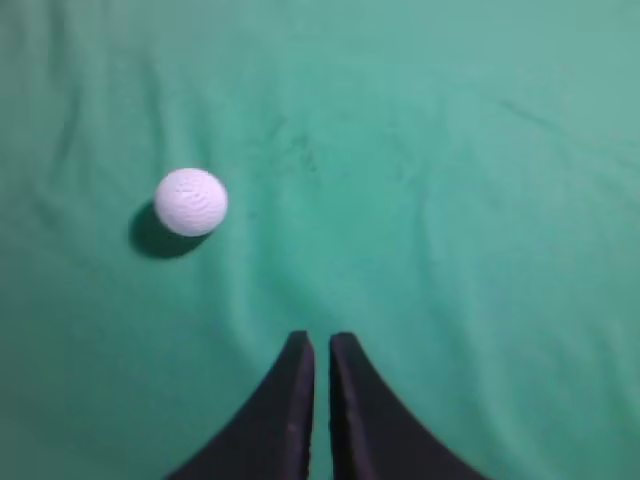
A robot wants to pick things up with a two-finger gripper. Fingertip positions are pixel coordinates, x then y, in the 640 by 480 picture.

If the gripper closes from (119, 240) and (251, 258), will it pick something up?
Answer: No

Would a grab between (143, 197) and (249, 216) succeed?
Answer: Yes

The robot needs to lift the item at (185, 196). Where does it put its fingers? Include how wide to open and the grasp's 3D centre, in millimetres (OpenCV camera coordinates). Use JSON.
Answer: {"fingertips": [[149, 235], [240, 185]], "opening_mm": 62, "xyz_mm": [-78, -8, 302]}

